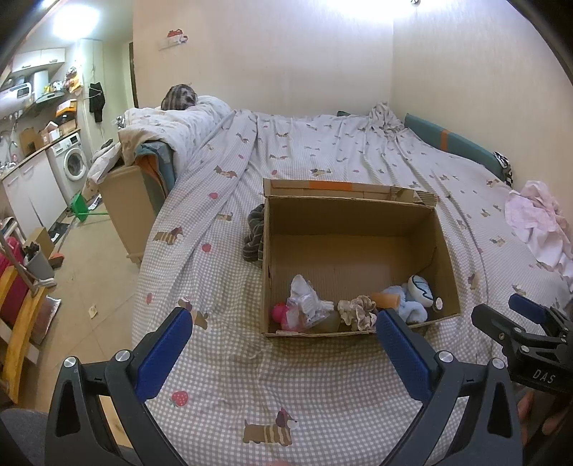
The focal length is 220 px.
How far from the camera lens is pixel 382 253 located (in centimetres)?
38.1

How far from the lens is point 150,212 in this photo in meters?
0.771

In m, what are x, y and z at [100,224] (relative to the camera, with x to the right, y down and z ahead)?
(-1.506, -0.160, 1.345)

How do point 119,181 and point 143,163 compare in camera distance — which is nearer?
point 143,163

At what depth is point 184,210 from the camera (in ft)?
1.619

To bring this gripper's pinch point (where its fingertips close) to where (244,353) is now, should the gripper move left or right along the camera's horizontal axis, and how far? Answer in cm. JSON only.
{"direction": "left", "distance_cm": 5.3}

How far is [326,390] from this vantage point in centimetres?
23.6

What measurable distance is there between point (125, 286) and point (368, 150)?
4.725ft

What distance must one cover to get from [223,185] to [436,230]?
20.84 inches

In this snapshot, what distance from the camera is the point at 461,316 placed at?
0.285 metres

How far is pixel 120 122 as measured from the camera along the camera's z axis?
0.578 meters

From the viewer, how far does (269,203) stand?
0.306 metres

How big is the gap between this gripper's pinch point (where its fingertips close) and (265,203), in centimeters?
19.2

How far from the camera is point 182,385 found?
228mm

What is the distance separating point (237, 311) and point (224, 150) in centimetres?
59.9

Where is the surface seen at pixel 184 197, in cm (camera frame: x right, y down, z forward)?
(-26.3, -12.3, 52.9)

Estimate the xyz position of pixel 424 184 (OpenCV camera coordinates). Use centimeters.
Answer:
(53.1, -22.7, 69.2)

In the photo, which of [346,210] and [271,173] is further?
[271,173]

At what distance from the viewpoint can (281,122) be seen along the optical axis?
1.121 m

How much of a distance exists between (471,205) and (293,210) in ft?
2.490

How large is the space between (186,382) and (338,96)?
1931 mm

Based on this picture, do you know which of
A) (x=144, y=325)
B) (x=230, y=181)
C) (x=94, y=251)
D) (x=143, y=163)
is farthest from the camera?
(x=94, y=251)

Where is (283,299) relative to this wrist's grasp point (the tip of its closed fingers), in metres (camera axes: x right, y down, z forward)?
(-0.001, 0.052, 0.209)

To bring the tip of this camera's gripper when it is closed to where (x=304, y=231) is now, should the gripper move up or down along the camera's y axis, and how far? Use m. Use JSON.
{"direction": "up", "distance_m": 0.057}

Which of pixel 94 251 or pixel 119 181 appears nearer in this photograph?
pixel 119 181

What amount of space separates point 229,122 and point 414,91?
1406 mm

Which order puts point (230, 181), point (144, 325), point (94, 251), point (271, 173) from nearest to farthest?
point (144, 325) < point (230, 181) < point (271, 173) < point (94, 251)
